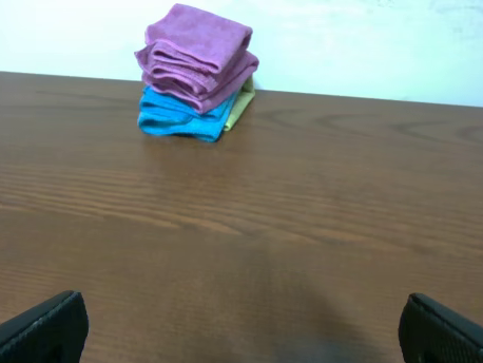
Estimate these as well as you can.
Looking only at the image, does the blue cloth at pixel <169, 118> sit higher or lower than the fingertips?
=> Higher.
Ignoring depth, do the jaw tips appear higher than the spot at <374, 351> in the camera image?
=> Yes.
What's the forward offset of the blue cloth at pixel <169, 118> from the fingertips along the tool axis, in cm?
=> 37.6 centimetres.
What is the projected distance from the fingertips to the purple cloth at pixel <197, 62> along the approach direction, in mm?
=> 358 millimetres.
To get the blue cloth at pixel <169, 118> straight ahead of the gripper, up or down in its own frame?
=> Down.
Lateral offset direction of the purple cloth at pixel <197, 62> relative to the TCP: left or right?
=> Left.
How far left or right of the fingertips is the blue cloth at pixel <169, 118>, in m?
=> 0.095 metres to the left.
